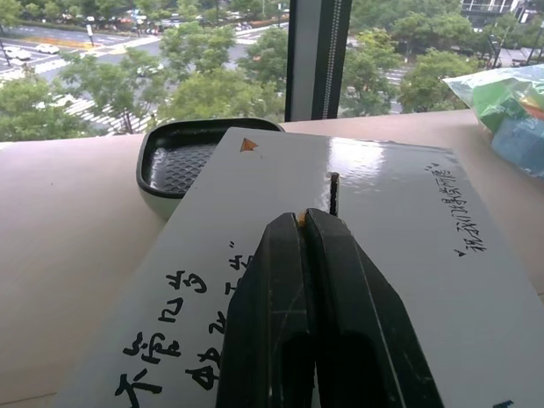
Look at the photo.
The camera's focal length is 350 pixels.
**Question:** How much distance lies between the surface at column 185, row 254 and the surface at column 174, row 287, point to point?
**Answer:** 1.3 cm.

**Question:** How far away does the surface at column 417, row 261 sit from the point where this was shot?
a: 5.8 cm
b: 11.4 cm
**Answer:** b

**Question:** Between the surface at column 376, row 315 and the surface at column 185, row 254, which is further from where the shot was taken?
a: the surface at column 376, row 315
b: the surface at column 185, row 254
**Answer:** b

